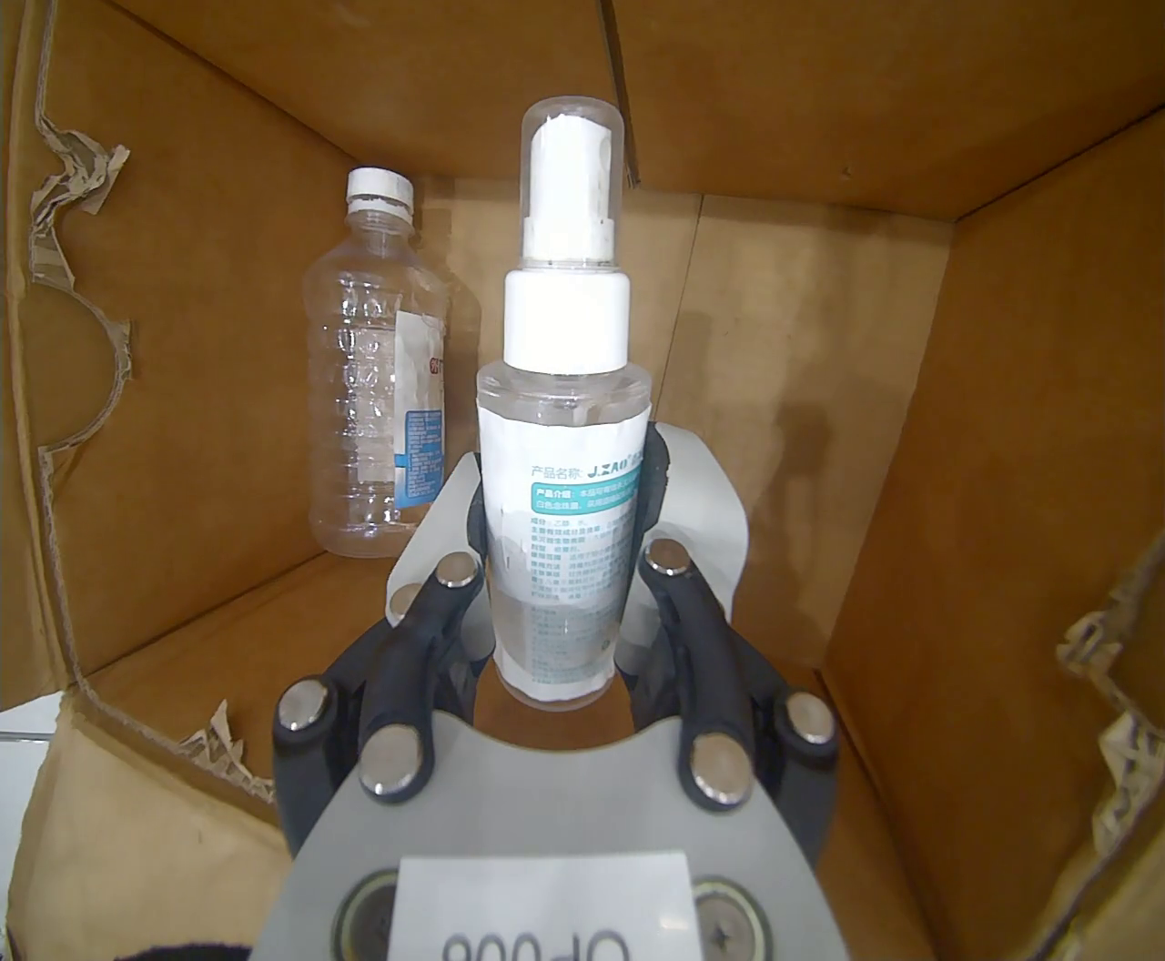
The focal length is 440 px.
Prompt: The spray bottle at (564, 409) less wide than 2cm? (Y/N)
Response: N

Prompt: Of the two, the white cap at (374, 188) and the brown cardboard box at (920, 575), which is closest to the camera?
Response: It's the brown cardboard box.

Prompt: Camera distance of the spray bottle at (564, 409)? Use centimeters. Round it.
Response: 8cm from the camera.

